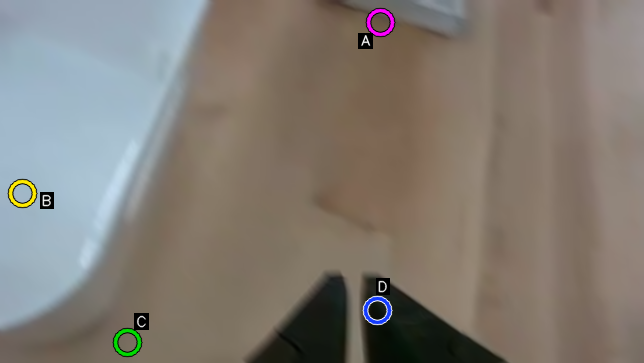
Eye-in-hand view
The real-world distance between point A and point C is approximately 21.9 cm.
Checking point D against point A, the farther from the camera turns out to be point A.
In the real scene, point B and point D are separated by 16.1 cm, point to point.
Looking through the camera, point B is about 18.0 cm away.
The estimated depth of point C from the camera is 16.7 cm.
